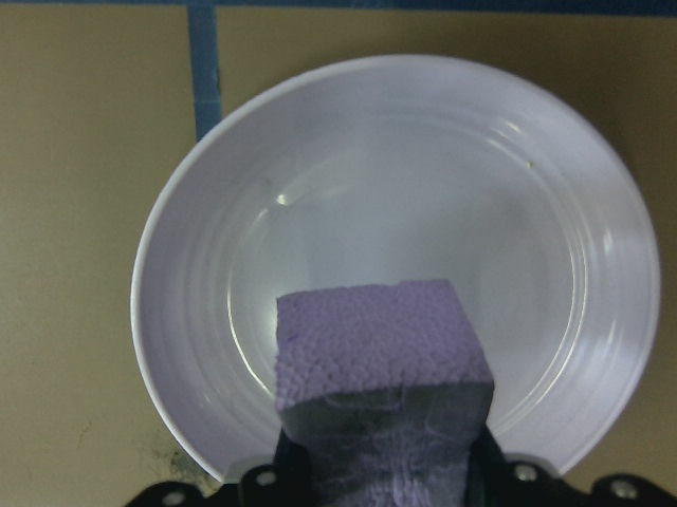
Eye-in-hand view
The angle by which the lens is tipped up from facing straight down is 19°.
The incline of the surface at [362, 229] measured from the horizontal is 1°.
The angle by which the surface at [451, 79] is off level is 41°.
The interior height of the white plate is 0.024 metres.
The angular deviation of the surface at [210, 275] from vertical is 64°.
